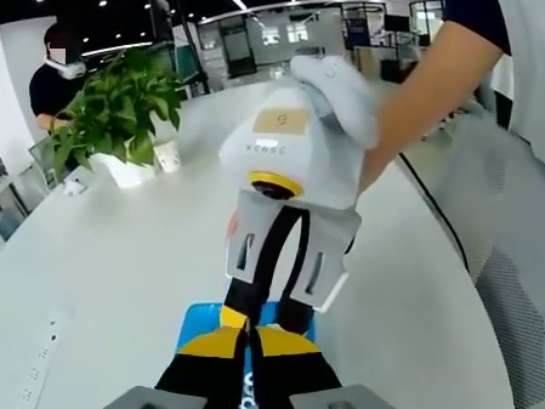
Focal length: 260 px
what depth is the surface at <397, 49> at
No need to be exact. -> 158 in.
Given 30 in, is the surface at <407, 211> nearer the camera than that? Reply YES or NO. -> YES.
Check whether the distance from the camera to the surface at <214, 242> is below 28 in. Reply YES or NO. -> YES.
how far is it the surface at <220, 145> to the surface at <385, 62>
No need to be exact. -> 197 in.
Tell me which of the surface at <385, 62> and the surface at <90, 287> sits nearer to the lens. -> The surface at <90, 287>.
camera to the surface at <220, 145> distance pls
No need to be exact. -> 28 in.
